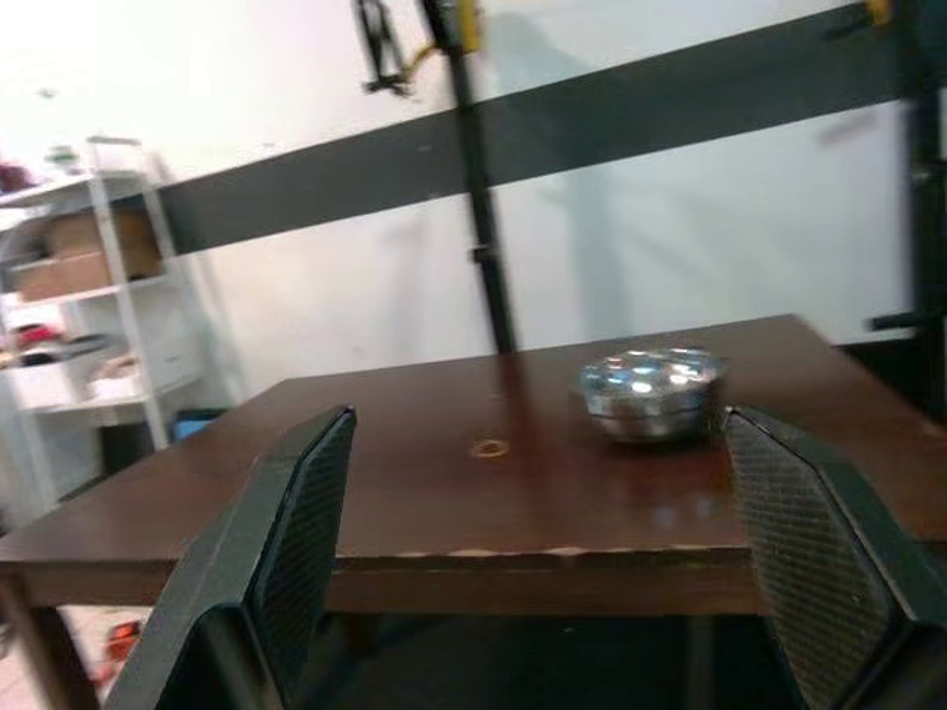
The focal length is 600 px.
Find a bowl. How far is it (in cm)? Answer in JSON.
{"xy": [650, 391], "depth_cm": 56.0}
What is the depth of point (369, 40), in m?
1.035
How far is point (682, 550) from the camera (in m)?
0.416
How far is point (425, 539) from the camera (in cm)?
49.8
